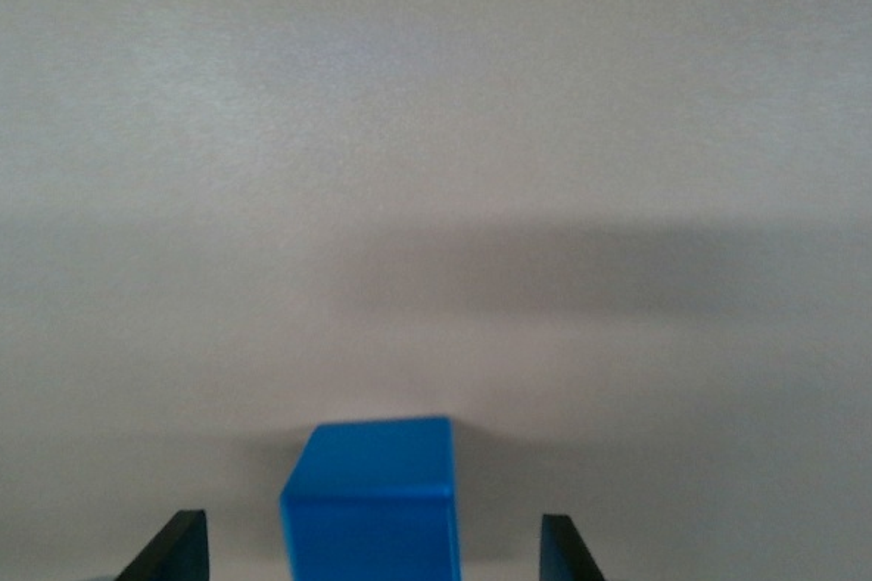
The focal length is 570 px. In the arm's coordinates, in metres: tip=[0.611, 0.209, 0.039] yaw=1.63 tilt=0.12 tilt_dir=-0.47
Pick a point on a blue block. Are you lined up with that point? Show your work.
Blue block: pixel (374, 528)
Spot straight below the gripper: (380, 528)
Error right in the picture ≈ -0.001 m
Error up in the picture ≈ 0.002 m
Picture right, in the arm's axes = (cos(yaw), sin(yaw)) = (cos(1.63), sin(1.63)) = (-0.059, 0.998)
Picture up, in the arm's axes = (-sin(yaw), cos(yaw)) = (-0.998, -0.059)
Move = error right × picture right + error up × picture up = -0.001 × (-0.059, 0.998) + 0.002 × (-0.998, -0.059) = (-0.002, -0.001) m
Goal = tip + move = (0.611, 0.209) + (-0.002, -0.001) = (0.609, 0.208) m
Length of the move = √((-0.002)² + (-0.001)²) = 0.002 m
Lined up (within 0.02 m)? 0.002 < 0.02, so yes
